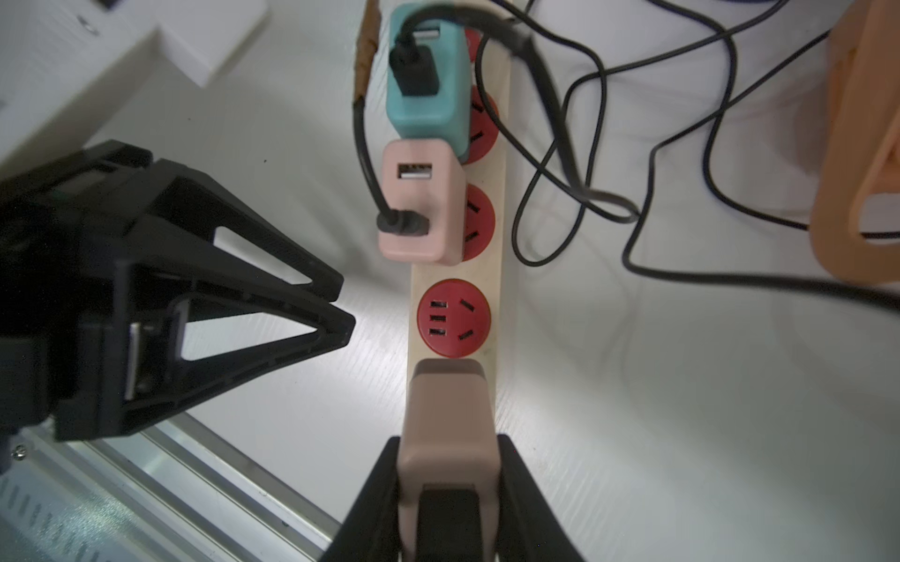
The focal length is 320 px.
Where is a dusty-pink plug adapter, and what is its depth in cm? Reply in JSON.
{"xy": [448, 404], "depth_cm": 9.0}
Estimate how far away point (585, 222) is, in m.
0.18
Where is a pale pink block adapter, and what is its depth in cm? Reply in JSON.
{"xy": [421, 204], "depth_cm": 11.1}
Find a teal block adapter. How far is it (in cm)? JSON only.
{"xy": [425, 82], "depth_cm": 10.5}
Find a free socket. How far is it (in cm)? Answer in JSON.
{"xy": [453, 319], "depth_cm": 15.6}
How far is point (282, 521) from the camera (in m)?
0.20
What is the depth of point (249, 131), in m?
0.20
